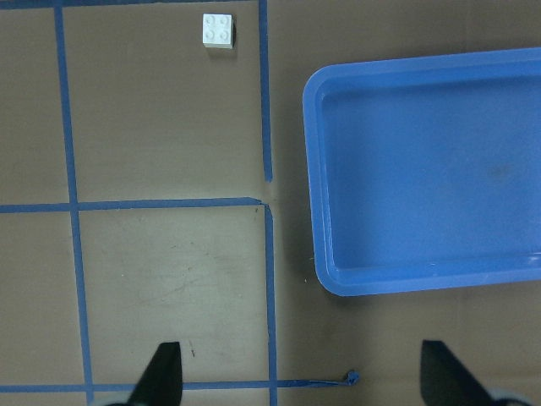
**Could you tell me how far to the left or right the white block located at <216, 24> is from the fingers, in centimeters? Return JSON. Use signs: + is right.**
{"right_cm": -8}

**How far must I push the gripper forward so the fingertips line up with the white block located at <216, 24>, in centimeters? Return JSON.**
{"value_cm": 31}

